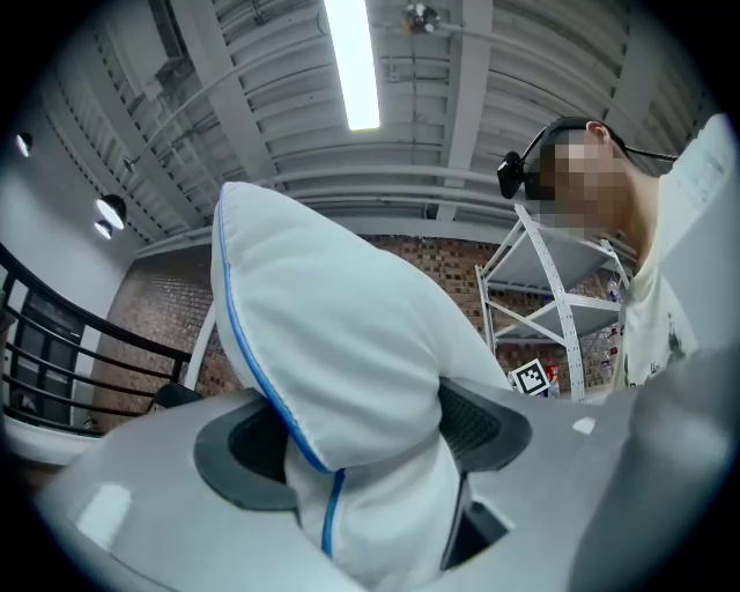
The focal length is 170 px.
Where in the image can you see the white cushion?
(337, 337)

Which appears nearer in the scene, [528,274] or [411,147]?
[528,274]

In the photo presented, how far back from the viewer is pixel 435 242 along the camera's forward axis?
1.479m

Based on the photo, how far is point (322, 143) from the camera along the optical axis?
1.337 metres

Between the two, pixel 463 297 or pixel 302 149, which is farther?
pixel 302 149

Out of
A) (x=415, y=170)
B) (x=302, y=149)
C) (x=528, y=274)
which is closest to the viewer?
(x=528, y=274)

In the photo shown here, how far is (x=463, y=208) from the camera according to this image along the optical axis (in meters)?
1.572

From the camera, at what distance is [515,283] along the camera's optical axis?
3.675 ft

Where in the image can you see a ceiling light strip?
(354, 58)

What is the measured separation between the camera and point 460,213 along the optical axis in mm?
1607

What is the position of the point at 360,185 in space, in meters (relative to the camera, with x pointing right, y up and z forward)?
(-0.082, 0.947, 1.366)

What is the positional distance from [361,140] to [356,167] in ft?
1.427

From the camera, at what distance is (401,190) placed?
133.1cm

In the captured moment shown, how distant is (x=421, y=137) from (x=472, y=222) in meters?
0.961

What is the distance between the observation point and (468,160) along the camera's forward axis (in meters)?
1.042

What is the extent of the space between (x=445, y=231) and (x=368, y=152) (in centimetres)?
107.7

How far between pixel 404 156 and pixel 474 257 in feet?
3.811

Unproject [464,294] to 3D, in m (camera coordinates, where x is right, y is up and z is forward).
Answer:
(0.713, 0.004, 1.222)

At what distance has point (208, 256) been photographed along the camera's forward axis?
6.107 ft
